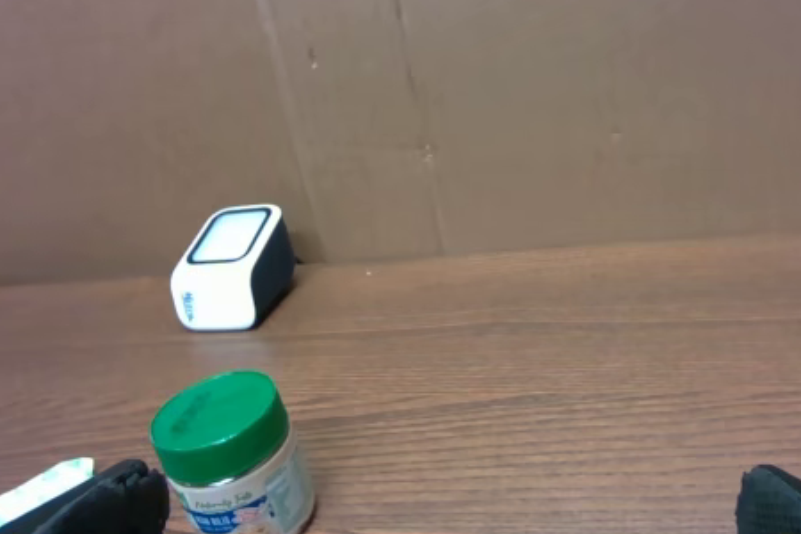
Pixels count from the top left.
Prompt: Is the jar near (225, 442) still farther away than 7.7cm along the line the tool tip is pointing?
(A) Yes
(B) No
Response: A

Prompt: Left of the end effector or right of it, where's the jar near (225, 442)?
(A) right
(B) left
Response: B

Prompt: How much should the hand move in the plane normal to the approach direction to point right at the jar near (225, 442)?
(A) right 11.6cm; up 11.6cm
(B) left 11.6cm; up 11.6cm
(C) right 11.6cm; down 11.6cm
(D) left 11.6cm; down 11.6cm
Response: D

